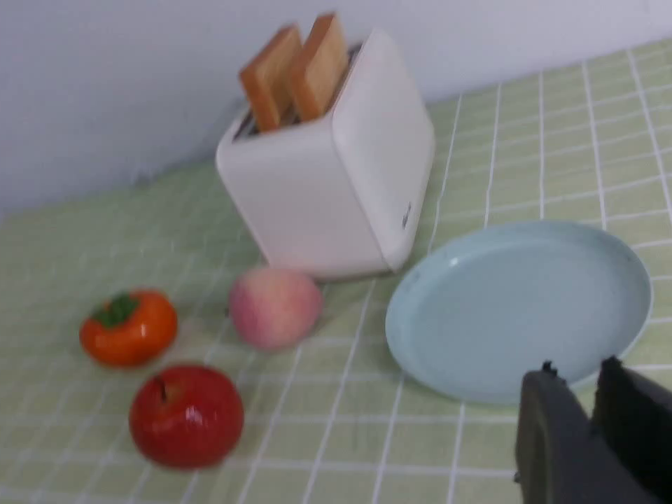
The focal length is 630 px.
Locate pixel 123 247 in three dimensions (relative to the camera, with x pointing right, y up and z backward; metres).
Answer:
(-0.287, 0.006, -0.855)

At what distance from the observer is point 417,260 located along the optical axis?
576mm

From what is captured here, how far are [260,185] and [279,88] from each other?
0.254ft

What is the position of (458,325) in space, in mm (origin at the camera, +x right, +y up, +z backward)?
(94, -56, -486)

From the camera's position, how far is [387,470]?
1.359 feet

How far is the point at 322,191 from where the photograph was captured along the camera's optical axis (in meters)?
0.50

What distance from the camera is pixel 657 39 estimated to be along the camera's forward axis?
2.322 feet

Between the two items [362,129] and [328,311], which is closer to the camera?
[362,129]

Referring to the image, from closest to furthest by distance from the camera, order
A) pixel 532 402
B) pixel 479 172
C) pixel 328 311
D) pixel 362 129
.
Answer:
pixel 532 402, pixel 362 129, pixel 328 311, pixel 479 172

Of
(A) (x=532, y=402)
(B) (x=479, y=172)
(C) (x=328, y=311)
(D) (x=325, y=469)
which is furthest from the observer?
(B) (x=479, y=172)

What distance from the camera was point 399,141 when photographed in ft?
1.85

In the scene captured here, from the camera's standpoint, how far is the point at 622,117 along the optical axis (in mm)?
616

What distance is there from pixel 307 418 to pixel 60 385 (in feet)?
1.02

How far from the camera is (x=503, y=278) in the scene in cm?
50.6

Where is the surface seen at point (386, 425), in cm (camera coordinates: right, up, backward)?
(3.5, -12.2, -44.2)

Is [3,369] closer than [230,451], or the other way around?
[230,451]

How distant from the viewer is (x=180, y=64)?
0.88 metres

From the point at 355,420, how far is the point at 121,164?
731mm

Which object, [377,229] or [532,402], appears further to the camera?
[377,229]

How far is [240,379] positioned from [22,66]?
0.67 meters

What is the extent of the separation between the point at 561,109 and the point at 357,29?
276 mm

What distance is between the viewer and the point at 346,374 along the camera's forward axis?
19.50 inches

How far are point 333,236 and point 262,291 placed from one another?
0.07 m
